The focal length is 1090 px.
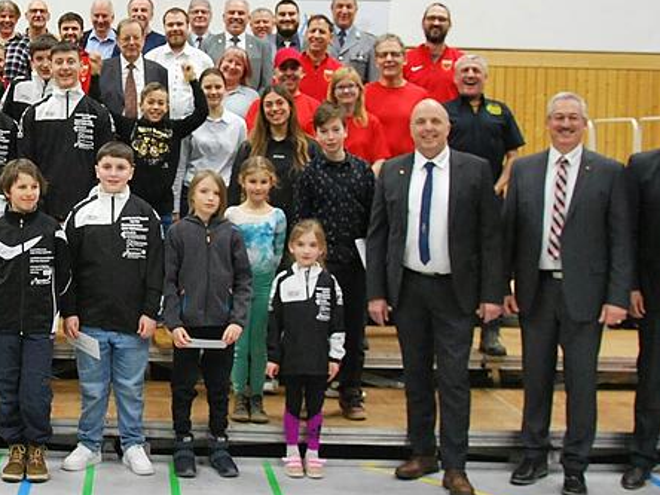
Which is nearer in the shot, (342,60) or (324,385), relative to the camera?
(324,385)

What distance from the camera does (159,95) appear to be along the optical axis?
5860 mm

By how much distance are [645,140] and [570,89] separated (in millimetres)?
1126

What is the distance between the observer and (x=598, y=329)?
16.7ft

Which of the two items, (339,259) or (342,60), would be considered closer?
(339,259)

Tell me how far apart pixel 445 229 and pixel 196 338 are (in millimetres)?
1283

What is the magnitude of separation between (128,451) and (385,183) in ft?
5.91

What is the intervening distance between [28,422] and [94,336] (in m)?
0.50

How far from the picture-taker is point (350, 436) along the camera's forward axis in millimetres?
5530

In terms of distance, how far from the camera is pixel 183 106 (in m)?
6.65

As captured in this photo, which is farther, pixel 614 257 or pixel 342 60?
pixel 342 60

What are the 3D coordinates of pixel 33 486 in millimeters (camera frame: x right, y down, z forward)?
(-1359, 1099, 4922)

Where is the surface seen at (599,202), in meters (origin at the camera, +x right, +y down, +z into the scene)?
(1.21, -0.20, 4.99)

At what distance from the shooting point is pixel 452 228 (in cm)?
501

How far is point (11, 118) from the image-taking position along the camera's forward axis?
6.14 m

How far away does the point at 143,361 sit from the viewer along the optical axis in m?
5.23

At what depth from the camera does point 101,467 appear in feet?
17.3

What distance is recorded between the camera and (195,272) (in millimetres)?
5177

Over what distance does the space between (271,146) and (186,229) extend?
0.82 meters

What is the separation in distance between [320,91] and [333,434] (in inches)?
100

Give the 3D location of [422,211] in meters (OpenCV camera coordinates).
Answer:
(0.43, -0.16, 5.06)
